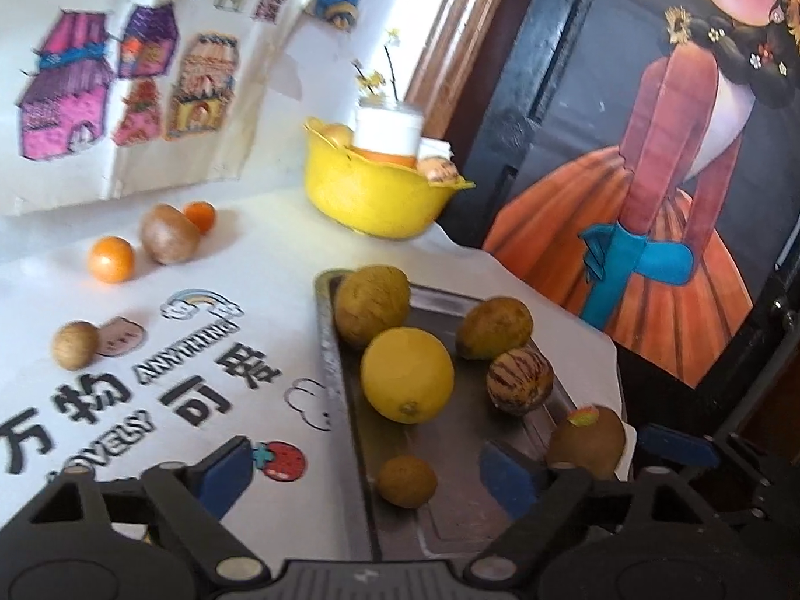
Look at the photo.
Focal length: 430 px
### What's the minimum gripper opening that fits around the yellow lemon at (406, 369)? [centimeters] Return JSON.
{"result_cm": 5.5}

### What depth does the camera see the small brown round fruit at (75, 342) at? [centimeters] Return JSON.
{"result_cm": 19.3}

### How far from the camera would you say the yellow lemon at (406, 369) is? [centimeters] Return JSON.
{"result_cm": 24.3}

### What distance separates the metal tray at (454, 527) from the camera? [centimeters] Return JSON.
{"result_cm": 21.4}

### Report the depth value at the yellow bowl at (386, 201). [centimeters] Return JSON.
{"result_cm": 45.7}

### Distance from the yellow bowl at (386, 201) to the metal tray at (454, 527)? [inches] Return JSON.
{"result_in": 13.8}

